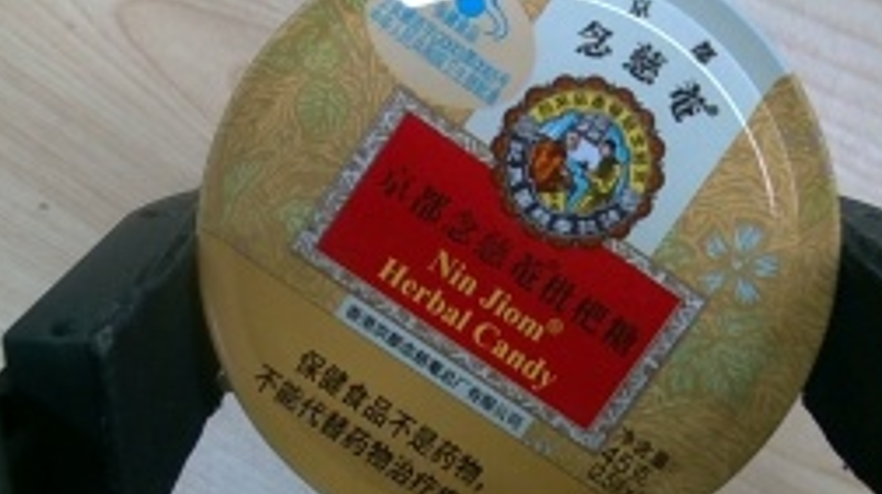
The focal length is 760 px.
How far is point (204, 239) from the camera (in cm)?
8.0
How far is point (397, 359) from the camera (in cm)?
8.0
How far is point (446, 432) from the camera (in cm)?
8.0
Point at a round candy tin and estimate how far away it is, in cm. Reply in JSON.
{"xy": [519, 201], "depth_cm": 7.7}
